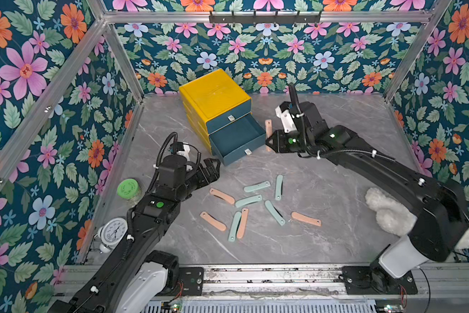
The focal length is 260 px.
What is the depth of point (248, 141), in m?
0.889
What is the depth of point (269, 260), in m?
0.795
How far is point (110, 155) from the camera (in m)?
1.036
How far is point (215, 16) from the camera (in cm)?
93.7
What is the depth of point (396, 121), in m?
1.191
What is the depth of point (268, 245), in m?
0.820
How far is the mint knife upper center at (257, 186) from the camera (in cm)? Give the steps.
Edge pixels: (244, 189), (270, 183)
Physical span ≈ 9.6 cm
Span in pixels = √((270 - 244)² + (189 - 183)²) = 27 px
Depth = focal length · physical span / span in pixels = 260 · 9.6 / 27 = 92.4 cm
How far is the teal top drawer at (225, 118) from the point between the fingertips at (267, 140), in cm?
17.2
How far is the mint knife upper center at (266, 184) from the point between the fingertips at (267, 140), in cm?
20.7
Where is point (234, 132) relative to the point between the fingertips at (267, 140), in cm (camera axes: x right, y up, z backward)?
-11.3, 2.0, -11.4
